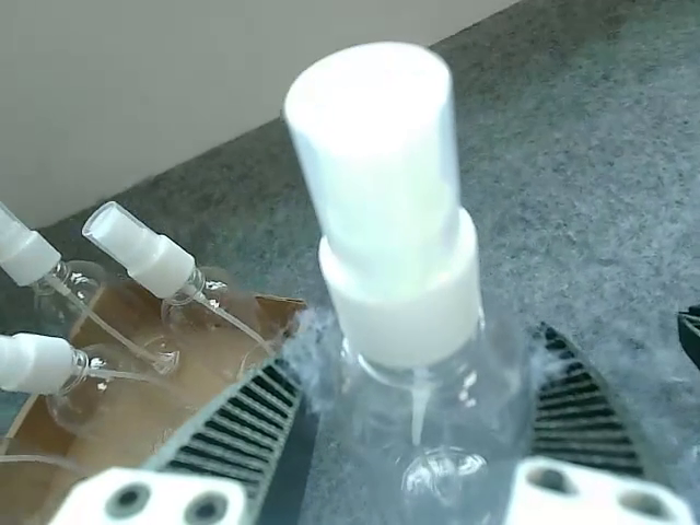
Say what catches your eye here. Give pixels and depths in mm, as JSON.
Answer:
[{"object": "bottle", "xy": [396, 295], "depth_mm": 84}]

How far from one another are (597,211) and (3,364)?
318 mm

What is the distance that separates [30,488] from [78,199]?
0.803 ft

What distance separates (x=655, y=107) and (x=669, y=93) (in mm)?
19

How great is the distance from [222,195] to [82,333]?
0.505ft

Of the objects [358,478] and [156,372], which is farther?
[156,372]

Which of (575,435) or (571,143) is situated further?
(571,143)

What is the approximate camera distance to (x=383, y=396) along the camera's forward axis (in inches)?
4.28

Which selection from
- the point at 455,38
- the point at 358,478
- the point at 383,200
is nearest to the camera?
the point at 383,200

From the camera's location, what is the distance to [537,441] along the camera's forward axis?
0.09 meters

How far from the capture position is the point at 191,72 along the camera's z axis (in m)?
0.39

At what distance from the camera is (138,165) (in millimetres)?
431

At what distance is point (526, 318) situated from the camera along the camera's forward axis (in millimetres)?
282

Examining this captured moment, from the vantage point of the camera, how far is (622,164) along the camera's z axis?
328mm

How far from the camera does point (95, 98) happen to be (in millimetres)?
378

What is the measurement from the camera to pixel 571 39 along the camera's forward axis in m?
0.41

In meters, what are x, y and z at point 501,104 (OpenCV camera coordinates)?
(0.120, -0.123, 0.391)

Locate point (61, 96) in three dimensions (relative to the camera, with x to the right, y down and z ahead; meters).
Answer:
(-0.213, -0.122, 0.367)
